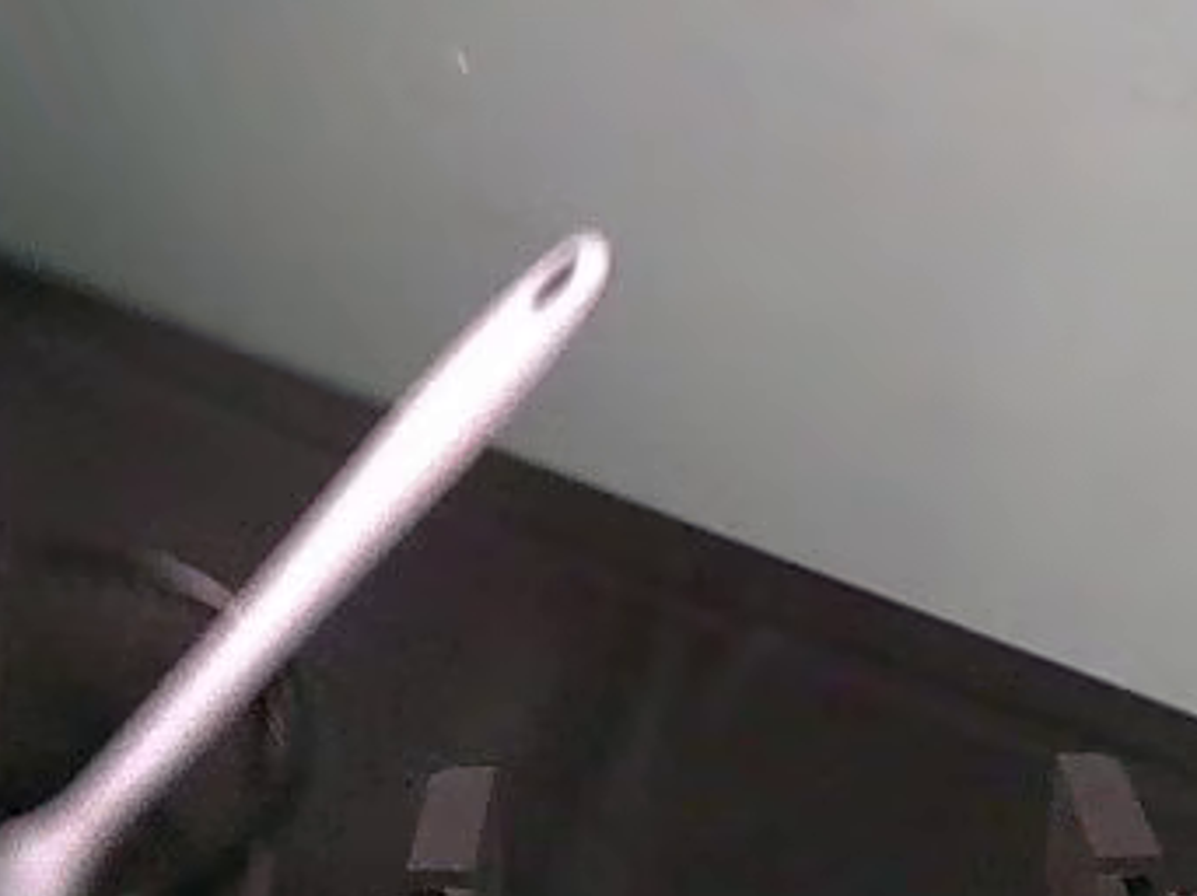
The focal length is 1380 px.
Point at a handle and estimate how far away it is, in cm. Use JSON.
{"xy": [498, 358], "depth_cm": 23.2}
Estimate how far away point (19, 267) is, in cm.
52.9
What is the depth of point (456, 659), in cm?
39.8
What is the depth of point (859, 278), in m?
0.76
